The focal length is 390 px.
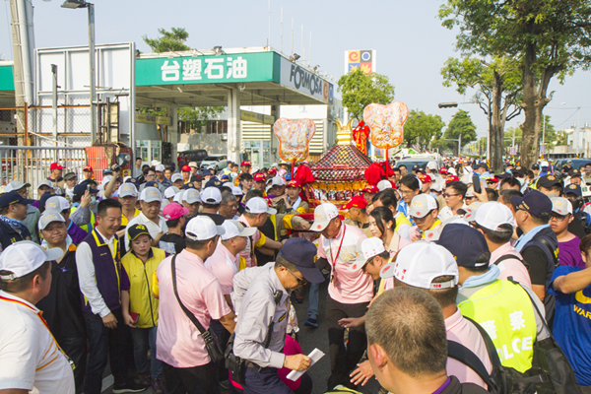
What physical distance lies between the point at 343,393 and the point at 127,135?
13.3 meters

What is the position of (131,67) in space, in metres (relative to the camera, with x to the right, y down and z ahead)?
(-4.96, -3.92, 11.94)

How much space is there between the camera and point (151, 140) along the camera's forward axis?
22328mm

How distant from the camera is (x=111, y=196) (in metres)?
6.43

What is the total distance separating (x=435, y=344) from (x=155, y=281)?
2.84 metres

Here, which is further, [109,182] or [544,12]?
[544,12]

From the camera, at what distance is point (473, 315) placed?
1.95 m

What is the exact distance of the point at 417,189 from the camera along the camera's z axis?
552cm

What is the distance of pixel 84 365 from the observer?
3514mm

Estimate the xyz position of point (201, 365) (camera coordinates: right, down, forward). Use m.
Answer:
(-0.69, 1.24, 2.88)

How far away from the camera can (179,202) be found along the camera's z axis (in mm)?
6020

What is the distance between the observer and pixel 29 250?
2182 millimetres

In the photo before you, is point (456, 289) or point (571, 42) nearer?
point (456, 289)

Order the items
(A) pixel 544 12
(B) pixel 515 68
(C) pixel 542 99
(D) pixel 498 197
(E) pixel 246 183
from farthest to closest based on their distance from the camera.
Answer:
(B) pixel 515 68 → (C) pixel 542 99 → (A) pixel 544 12 → (E) pixel 246 183 → (D) pixel 498 197

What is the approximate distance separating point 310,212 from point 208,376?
4.22 meters

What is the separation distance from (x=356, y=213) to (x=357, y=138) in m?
4.63

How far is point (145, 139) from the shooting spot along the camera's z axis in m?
22.6

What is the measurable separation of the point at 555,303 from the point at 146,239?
11.5 feet

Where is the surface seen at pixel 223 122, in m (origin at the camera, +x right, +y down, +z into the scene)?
(-6.78, -6.97, 36.97)

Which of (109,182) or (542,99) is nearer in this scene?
(109,182)

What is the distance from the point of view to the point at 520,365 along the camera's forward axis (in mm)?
1963

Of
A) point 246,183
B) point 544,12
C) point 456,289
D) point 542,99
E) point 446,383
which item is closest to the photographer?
point 446,383

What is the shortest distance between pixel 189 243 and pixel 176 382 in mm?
1035
